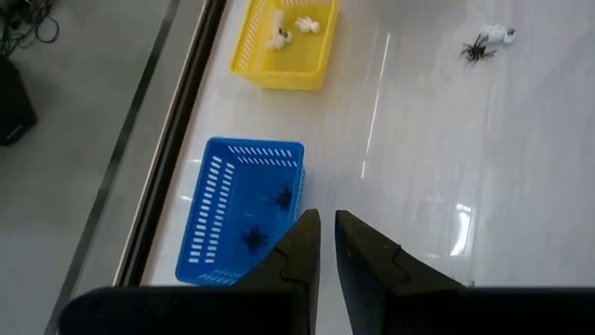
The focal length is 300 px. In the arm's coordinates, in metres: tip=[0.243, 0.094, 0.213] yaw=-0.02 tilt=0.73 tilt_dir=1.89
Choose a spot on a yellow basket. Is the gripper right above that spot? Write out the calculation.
Yellow basket: at (270, 63)
Going straight down, the gripper lands at: (372, 256)
Error right in the picture ~ -0.116 m
Error up in the picture ~ 0.251 m
Picture right, in the arm's axes = (cos(yaw), sin(yaw)) = (cos(-0.02), sin(-0.02)) = (1.000, -0.020)
Picture up, in the arm's axes = (-sin(yaw), cos(yaw)) = (0.020, 1.000)
Move = error right * picture right + error up * picture up = -0.116 * (1.000, -0.020) + 0.251 * (0.020, 1.000) = (-0.111, 0.253) m
Goal = tip + move = (0.243, 0.094) + (-0.111, 0.253) = (0.132, 0.347) m
Length of the move = sqrt((-0.111)**2 + 0.253**2) = 0.276 m
Lined up (within 0.02 m)? 0.276 >= 0.02, so no
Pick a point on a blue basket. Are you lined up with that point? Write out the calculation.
Blue basket: at (243, 217)
Going straight down, the gripper lands at: (372, 256)
Error right in the picture ~ -0.147 m
Error up in the picture ~ 0.046 m
Picture right, in the arm's axes = (cos(yaw), sin(yaw)) = (cos(-0.02), sin(-0.02)) = (1.000, -0.020)
Picture up, in the arm's axes = (-sin(yaw), cos(yaw)) = (0.020, 1.000)
Move = error right * picture right + error up * picture up = -0.147 * (1.000, -0.020) + 0.046 * (0.020, 1.000) = (-0.146, 0.049) m
Goal = tip + move = (0.243, 0.094) + (-0.146, 0.049) = (0.097, 0.143) m
Length of the move = sqrt((-0.146)**2 + 0.049**2) = 0.154 m
Lined up (within 0.02 m)? 0.154 >= 0.02, so no
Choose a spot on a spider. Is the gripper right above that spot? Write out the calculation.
Spider: at (255, 238)
Going straight down, the gripper lands at: (372, 256)
Error right in the picture ~ -0.130 m
Error up in the picture ~ 0.020 m
Picture right, in the arm's axes = (cos(yaw), sin(yaw)) = (cos(-0.02), sin(-0.02)) = (1.000, -0.020)
Picture up, in the arm's axes = (-sin(yaw), cos(yaw)) = (0.020, 1.000)
Move = error right * picture right + error up * picture up = -0.130 * (1.000, -0.020) + 0.020 * (0.020, 1.000) = (-0.130, 0.023) m
Goal = tip + move = (0.243, 0.094) + (-0.130, 0.023) = (0.113, 0.117) m
Length of the move = sqrt((-0.130)**2 + 0.023**2) = 0.132 m
Lined up (within 0.02 m)? 0.132 >= 0.02, so no
